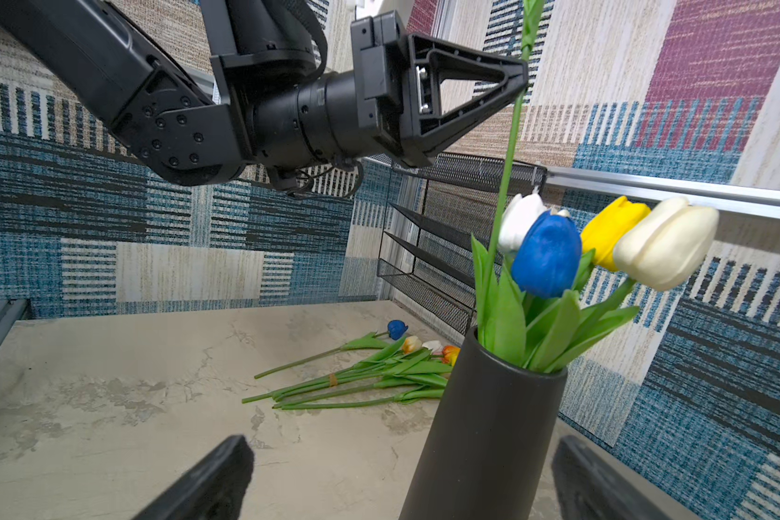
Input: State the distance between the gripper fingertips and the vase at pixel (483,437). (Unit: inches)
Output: 5.3 inches.
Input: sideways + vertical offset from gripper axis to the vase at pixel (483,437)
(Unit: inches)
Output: 2.2 inches to the right, 3.7 inches down.
